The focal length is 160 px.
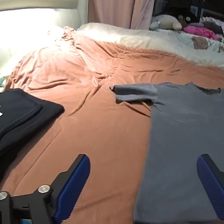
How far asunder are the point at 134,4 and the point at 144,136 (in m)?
1.460

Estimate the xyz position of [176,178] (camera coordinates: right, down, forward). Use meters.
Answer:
(0.120, 0.129, 0.274)

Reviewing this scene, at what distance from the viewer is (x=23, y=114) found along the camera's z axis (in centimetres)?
40.7

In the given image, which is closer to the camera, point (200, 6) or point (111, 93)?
point (111, 93)

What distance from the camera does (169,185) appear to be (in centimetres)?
25.9

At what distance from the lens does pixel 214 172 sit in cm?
7.5

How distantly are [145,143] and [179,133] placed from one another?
0.341 ft

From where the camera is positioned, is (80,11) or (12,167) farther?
(80,11)

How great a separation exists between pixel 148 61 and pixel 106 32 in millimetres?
430

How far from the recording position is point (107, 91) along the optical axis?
0.619 metres

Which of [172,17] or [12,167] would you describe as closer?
[12,167]

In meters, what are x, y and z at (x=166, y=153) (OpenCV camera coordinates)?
(0.119, 0.094, 0.339)

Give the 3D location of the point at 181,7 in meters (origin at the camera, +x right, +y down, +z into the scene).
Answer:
(0.831, -1.362, 1.639)

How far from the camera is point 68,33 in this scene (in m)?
0.907

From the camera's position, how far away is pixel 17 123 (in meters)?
0.363

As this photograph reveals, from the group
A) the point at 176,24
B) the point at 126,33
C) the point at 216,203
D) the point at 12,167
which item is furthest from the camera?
the point at 176,24

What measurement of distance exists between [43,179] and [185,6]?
2.231m

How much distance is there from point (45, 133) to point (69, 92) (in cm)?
23.6

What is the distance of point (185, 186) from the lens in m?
0.255

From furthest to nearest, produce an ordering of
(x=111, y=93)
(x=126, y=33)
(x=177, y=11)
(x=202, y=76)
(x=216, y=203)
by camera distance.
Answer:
1. (x=177, y=11)
2. (x=126, y=33)
3. (x=202, y=76)
4. (x=111, y=93)
5. (x=216, y=203)

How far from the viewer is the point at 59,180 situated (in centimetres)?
8.2

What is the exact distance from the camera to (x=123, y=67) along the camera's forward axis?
874 millimetres

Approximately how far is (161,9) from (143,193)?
86.54 inches
